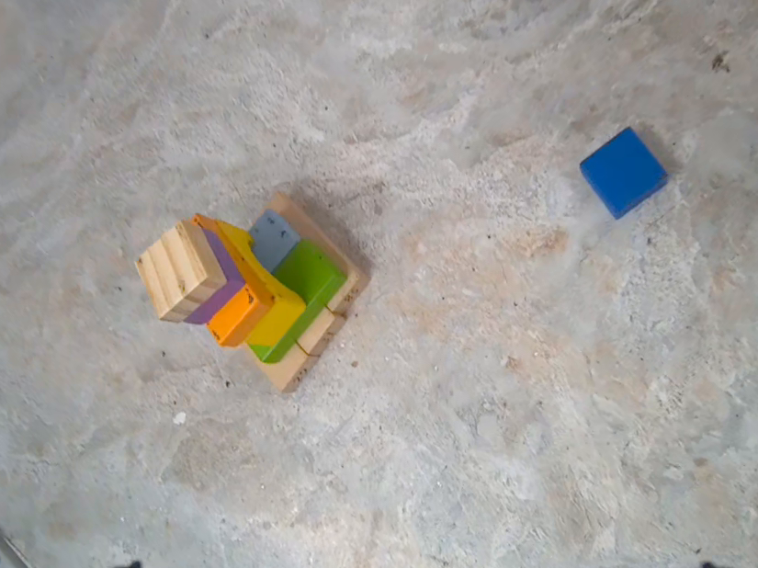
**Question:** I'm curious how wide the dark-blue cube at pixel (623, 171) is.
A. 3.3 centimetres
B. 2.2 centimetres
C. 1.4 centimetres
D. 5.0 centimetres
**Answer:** A

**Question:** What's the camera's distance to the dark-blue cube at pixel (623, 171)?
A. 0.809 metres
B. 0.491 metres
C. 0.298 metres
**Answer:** C

